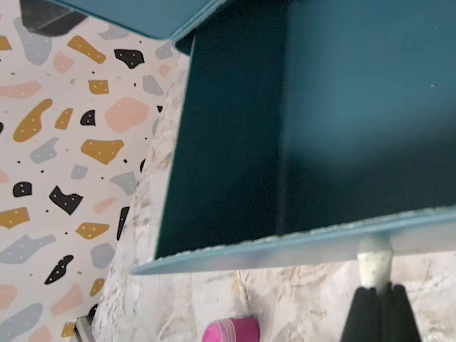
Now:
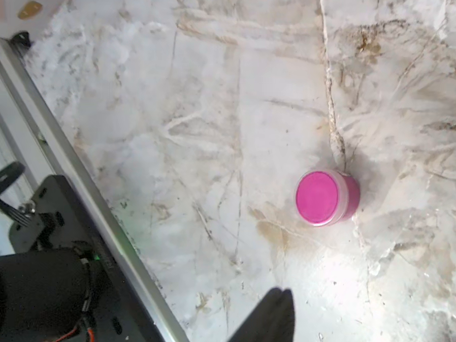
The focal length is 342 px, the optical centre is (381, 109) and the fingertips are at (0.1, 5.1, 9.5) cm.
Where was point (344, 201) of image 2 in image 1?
[231, 339]
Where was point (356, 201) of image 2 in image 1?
[257, 336]
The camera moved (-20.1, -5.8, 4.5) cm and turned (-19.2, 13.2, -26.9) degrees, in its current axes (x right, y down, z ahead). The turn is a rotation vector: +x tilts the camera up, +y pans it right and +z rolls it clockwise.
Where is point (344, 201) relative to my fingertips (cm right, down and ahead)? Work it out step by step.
Match in image 1: (231, 339)
Lens distortion: small
Corrected for the turn = (231, 339) rotated by (19.2, -13.2, 26.9) degrees = (84, 117)
Parallax in x = 84 - 344 = -260 px
Pixels from centre = 84 - 381 = -297 px
Depth = (focal length × move right - pixels from centre × move ahead) / parallax = (342 × (-20.1) - (-297) × 4.5) / (-260) = (-6874.2 - (-1336.5)) / (-260) = -5537.7 / (-260) = 21.3 cm
Right of the camera ≈ -2.4 cm
Down from the camera ≈ 5.3 cm
Offset = (right, down, depth) - fingertips = (-2.4, 5.3, 21.3) - (0.1, 5.1, 9.5) = (-2.5, 0.2, 11.8) cm
Would closing now pinch that exact spot? no
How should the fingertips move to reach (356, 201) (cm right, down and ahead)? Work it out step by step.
Match in image 1: (257, 336)
Lens distortion: small
Corrected for the turn = (257, 336) rotated by (19.2, -13.2, 26.9) degrees = (114, 124)
Parallax in x = 114 - 356 = -242 px
Pixels from centre = 114 - 381 = -267 px
Depth = (focal length × move right - pixels from centre × move ahead) / parallax = (342 × (-20.1) - (-267) × 4.5) / (-242) = (-6874.2 - (-1201.5)) / (-242) = -5672.7 / (-242) = 23.4 cm
Right of the camera ≈ -1.7 cm
Down from the camera ≈ 5.9 cm
Offset = (right, down, depth) - fingertips = (-1.7, 5.9, 23.4) - (0.1, 5.1, 9.5) = (-1.8, 0.8, 13.9) cm
Would closing now pinch that exact spot? no
